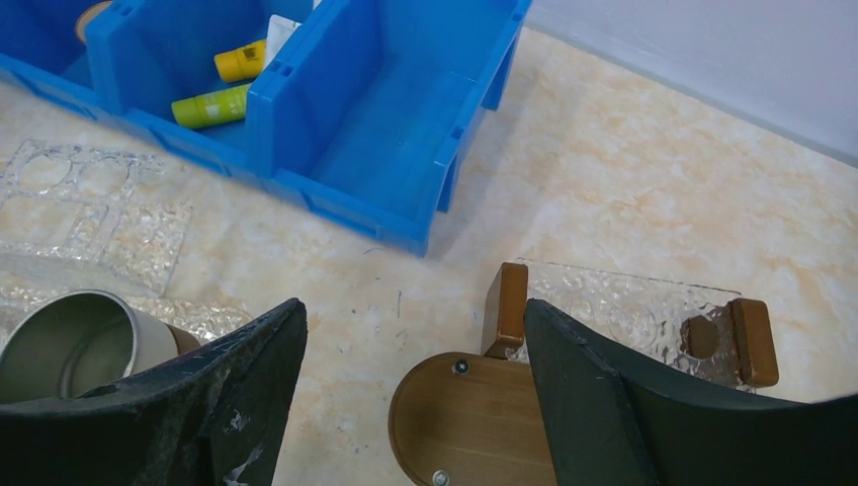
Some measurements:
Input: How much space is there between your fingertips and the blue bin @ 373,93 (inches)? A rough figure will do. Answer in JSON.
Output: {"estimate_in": 15}
